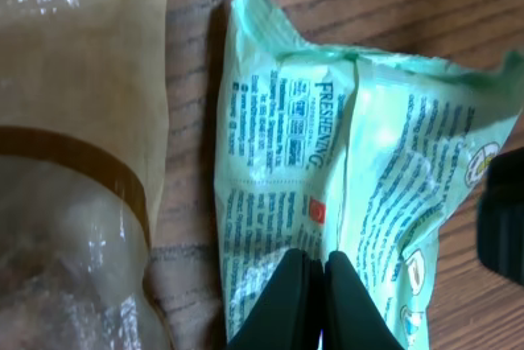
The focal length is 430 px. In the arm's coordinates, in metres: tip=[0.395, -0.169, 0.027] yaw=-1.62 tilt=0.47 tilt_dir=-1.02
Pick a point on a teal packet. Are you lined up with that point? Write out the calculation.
Teal packet: at (363, 131)
Going straight down, the gripper lands at: (265, 213)
Offset right in the picture ≈ 0.011 m
Offset up in the picture ≈ 0.032 m
Picture right, in the arm's axes = (cos(yaw), sin(yaw)) = (cos(-1.62), sin(-1.62)) = (-0.049, -0.999)
Picture up, in the arm's axes = (-sin(yaw), cos(yaw)) = (0.999, -0.049)
Move = offset right × picture right + offset up × picture up = 0.011 × (-0.049, -0.999) + 0.032 × (0.999, -0.049) = (0.031, -0.013) m
New position = tip + move = (0.395, -0.169) + (0.031, -0.013) = (0.426, -0.182) m
Length of the move = √(0.031² + (-0.013)²) = 0.034 m
Lined up (within 0.02 m)? 0.034 ≥ 0.02, so no
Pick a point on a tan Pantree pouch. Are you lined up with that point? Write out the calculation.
Tan Pantree pouch: at (29, 120)
Going straight down, the gripper lands at: (265, 213)
Offset right in the picture ≈ -0.053 m
Offset up in the picture ≈ 0.034 m
Picture right, in the arm's axes = (cos(yaw), sin(yaw)) = (cos(-1.62), sin(-1.62)) = (-0.049, -0.999)
Picture up, in the arm's axes = (-sin(yaw), cos(yaw)) = (0.999, -0.049)
Move = offset right × picture right + offset up × picture up = -0.053 × (-0.049, -0.999) + 0.034 × (0.999, -0.049) = (0.037, 0.051) m
New position = tip + move = (0.395, -0.169) + (0.037, 0.051) = (0.432, -0.118) m
Length of the move = √(0.037² + 0.051²) = 0.063 m
Lined up (within 0.02 m)? 0.063 ≥ 0.02, so no
